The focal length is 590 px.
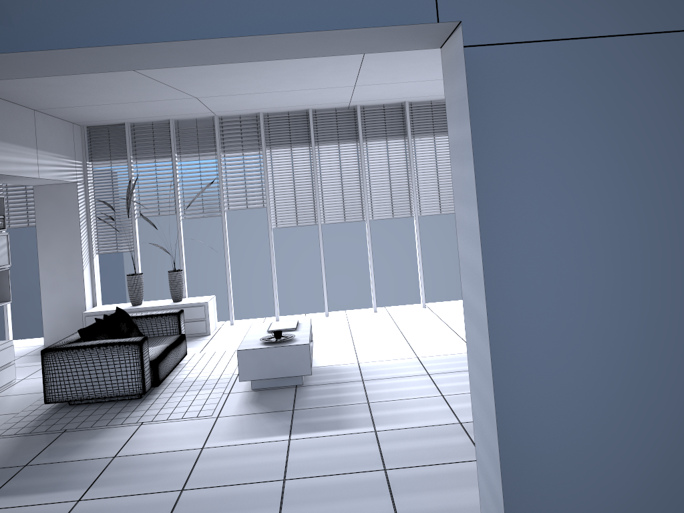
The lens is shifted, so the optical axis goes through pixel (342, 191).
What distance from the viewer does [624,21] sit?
2.50 meters

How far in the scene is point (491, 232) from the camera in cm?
245

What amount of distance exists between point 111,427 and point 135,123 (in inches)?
203

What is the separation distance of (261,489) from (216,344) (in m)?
4.09

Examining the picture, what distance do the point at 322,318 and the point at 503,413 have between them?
6132 mm

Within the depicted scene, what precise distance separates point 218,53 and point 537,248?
4.97 ft

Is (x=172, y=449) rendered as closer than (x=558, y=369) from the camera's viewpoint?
No

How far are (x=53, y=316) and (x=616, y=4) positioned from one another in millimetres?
8066

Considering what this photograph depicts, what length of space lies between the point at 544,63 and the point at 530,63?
0.20ft

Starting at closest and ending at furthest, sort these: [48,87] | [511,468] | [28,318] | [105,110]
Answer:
[511,468], [48,87], [105,110], [28,318]

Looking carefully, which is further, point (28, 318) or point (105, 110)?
point (28, 318)

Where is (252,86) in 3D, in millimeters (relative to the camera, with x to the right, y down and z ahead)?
(-1041, -1211, 6820)

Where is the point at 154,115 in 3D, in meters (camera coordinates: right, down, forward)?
(-2.60, -1.05, 8.16)

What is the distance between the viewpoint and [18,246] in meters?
15.3

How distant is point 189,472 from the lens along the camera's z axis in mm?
3713

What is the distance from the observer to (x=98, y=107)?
7.33m

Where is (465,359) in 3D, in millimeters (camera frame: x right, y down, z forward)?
(1208, 1645, 5742)

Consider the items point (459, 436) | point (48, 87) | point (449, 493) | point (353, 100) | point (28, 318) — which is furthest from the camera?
point (28, 318)

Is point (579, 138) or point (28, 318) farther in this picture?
point (28, 318)

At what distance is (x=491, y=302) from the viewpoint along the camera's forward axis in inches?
96.2

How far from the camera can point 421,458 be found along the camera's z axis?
143 inches

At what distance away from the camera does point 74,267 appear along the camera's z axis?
8.19 meters

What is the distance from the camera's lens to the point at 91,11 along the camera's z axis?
7.92 ft
